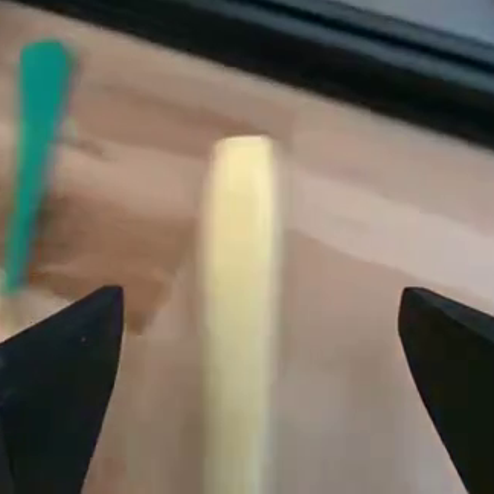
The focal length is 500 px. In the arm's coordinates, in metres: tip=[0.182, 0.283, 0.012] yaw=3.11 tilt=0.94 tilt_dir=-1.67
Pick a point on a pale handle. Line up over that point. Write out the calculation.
Pale handle: pixel (237, 296)
Where the gripper would land: (243, 328)
Error right in the image: about -0.001 m
Error up in the image: about 0.009 m
Image right, in the arm's axes = (cos(yaw), sin(yaw)) = (cos(3.11), sin(3.11)) = (-1.000, 0.032)
Image up, in the arm's axes = (-sin(yaw), cos(yaw)) = (-0.032, -1.000)
Move = error right * image right + error up * image up = -0.001 * (-1.000, 0.032) + 0.009 * (-0.032, -1.000) = (0.001, -0.009) m
New position = tip + move = (0.182, 0.283) + (0.001, -0.009) = (0.183, 0.274) m
Distance to move = sqrt(0.001^2 + (-0.009)^2) = 0.009 m
Lined up before moving (within 0.02 m)? 0.009 < 0.02, so yes
